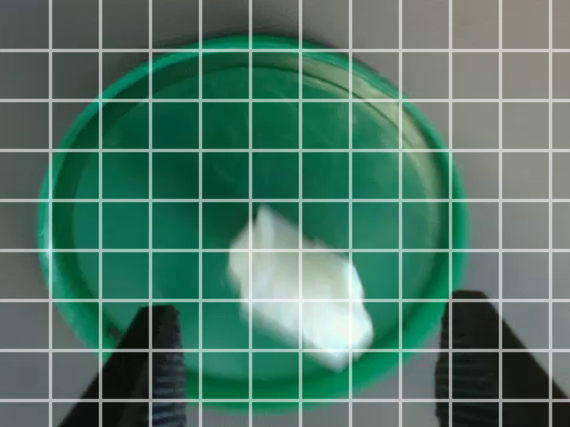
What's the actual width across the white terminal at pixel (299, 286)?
2.1 cm
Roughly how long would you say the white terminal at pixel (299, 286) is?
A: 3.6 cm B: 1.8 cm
A: 3.6 cm
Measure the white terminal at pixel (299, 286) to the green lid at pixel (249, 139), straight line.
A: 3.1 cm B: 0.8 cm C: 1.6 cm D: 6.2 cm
A: 3.1 cm
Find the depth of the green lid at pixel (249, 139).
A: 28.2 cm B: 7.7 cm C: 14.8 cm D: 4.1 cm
C: 14.8 cm
